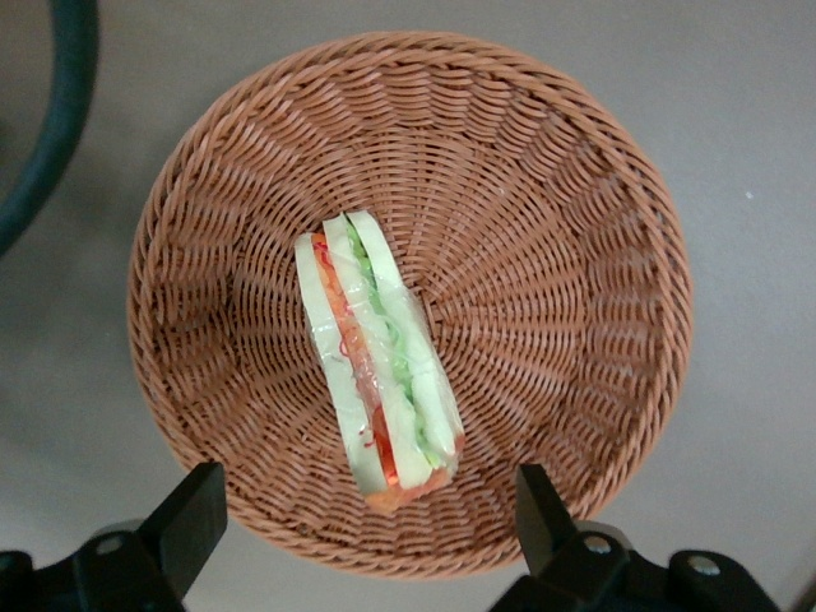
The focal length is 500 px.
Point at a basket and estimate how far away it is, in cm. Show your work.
Pixel: (550, 255)
Opposite edges: (212, 106), (606, 500)
Apparent span = sqrt((606 - 212)**2 + (500 - 106)**2) = 557 px
Real span ~ 28.7 cm
Depth = focal length * real span / apparent span = 500 * 28.7 / 557 = 25.8 cm
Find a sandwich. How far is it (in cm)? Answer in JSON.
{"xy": [375, 365], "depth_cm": 21.7}
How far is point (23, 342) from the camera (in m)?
0.323
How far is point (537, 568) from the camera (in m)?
0.122
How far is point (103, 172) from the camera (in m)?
0.298
